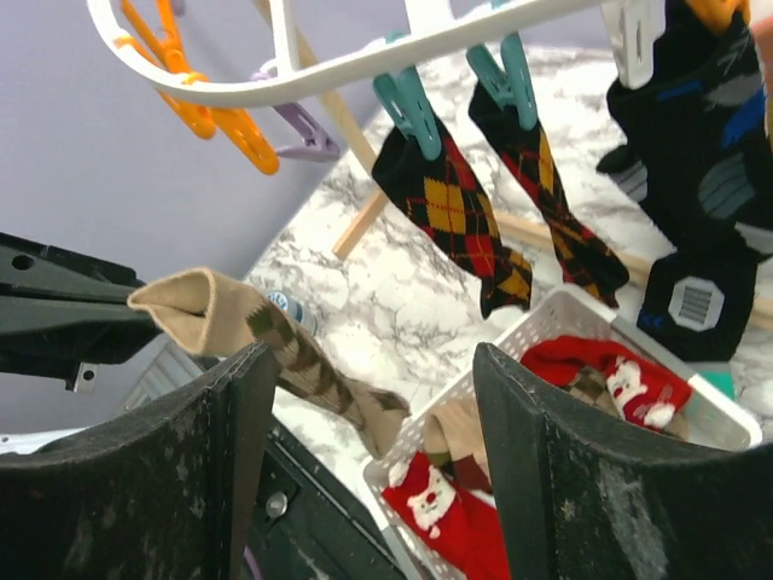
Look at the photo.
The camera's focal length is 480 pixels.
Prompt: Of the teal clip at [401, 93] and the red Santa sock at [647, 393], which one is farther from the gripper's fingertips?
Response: the red Santa sock

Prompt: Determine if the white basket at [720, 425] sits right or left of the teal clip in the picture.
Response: right

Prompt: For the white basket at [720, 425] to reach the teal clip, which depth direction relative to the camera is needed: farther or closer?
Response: closer

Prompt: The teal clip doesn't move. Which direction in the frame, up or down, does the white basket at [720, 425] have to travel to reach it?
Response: up

